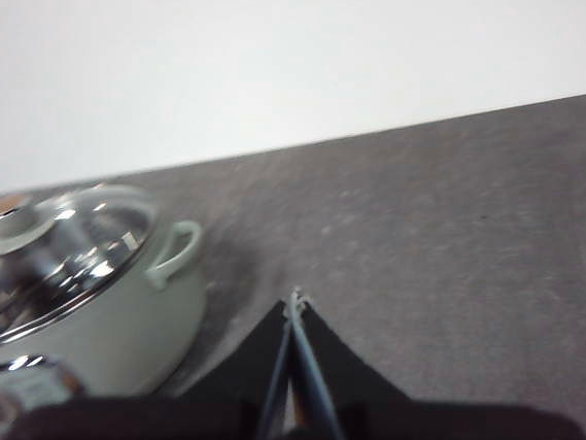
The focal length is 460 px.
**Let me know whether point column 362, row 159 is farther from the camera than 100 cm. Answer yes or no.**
No

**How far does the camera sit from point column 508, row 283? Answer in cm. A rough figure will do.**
44 cm

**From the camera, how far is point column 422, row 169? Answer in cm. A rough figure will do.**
65 cm

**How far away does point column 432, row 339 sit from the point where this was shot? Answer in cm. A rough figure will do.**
41 cm

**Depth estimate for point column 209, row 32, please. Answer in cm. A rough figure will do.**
74 cm

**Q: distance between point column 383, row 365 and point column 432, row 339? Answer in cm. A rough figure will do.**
5 cm

